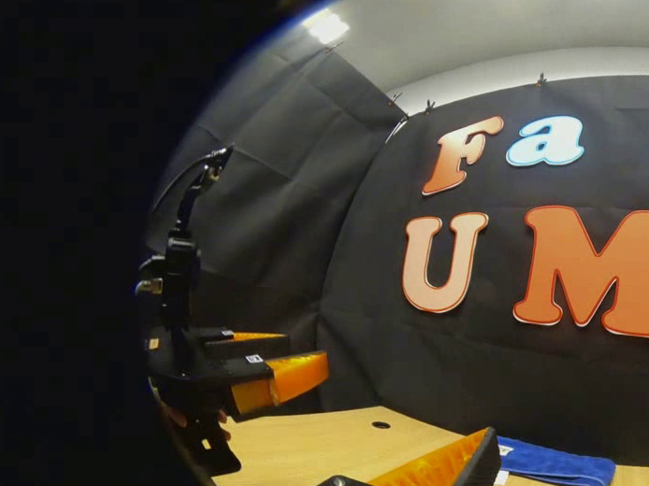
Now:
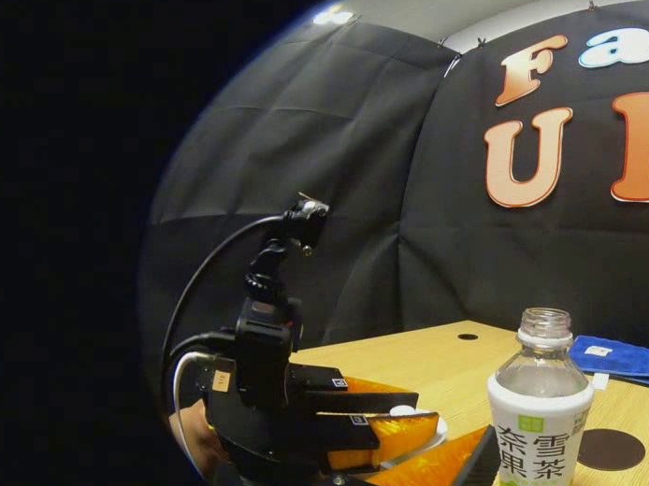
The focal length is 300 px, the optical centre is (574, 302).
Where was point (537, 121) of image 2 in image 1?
[455, 222]
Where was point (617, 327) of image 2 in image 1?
[516, 432]
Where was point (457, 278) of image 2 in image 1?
[371, 367]
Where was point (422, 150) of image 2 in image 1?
[349, 225]
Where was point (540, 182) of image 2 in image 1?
[451, 291]
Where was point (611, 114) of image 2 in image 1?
[522, 227]
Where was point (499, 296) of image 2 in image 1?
[410, 390]
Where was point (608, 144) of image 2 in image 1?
[516, 259]
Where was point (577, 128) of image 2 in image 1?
[490, 237]
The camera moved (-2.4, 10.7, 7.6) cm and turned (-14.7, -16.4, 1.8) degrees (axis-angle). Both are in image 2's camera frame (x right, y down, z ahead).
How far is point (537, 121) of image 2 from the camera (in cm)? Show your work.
In image 1: (455, 222)
Lens distortion: too large to triangulate
Depth by eye: about 64.2 cm
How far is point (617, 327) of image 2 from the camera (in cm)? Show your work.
In image 1: (516, 432)
Lens distortion: too large to triangulate
Depth by eye: about 63.3 cm
